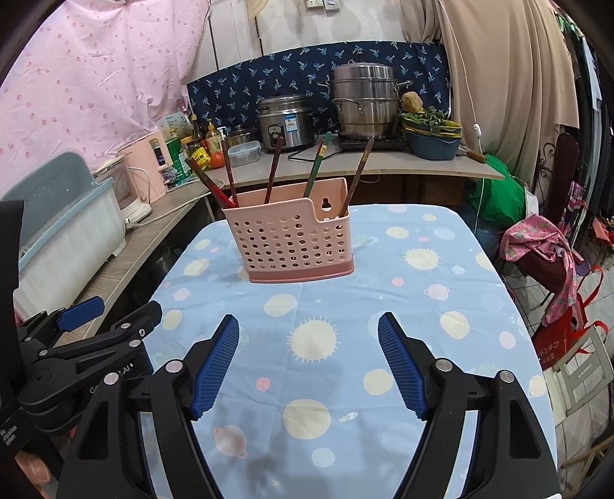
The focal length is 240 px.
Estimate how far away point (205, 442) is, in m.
0.201
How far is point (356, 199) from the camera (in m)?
0.871
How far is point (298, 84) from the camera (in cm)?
98.9
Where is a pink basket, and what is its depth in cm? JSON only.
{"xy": [286, 240], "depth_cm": 35.3}
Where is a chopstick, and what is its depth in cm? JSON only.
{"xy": [369, 144], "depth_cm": 31.7}
